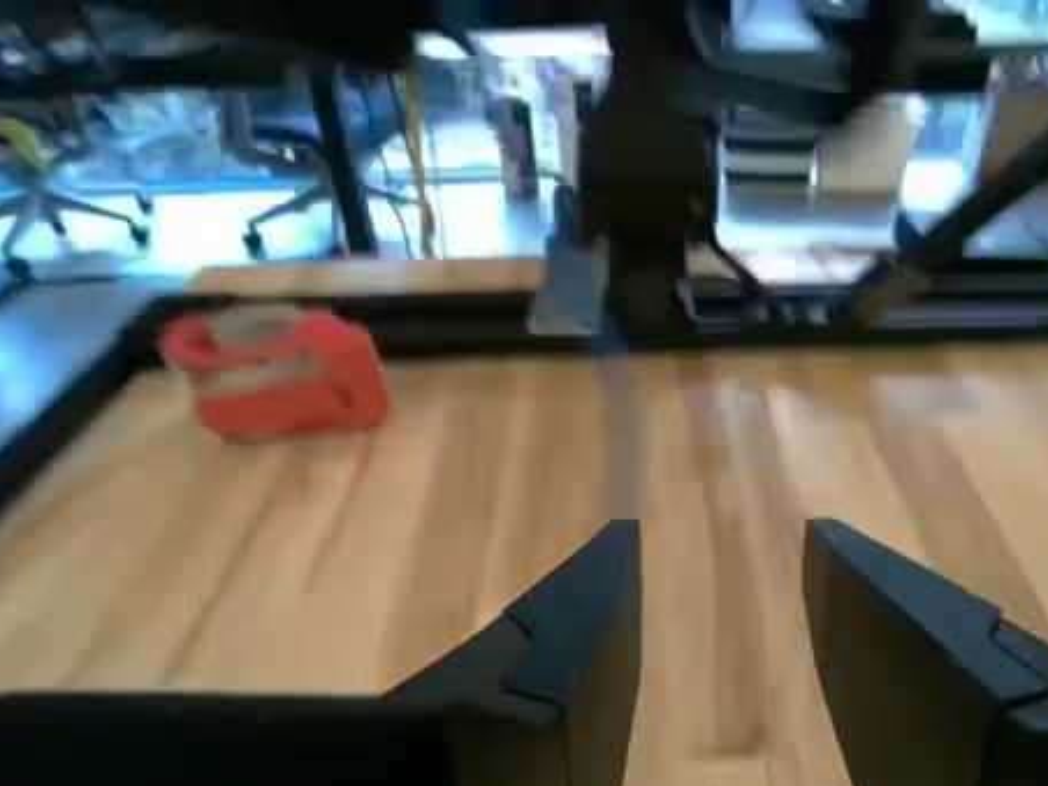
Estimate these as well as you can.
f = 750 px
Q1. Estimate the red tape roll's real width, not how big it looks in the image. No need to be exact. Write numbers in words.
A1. Eleven centimetres

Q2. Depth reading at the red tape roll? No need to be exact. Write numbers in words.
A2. Forty-five centimetres

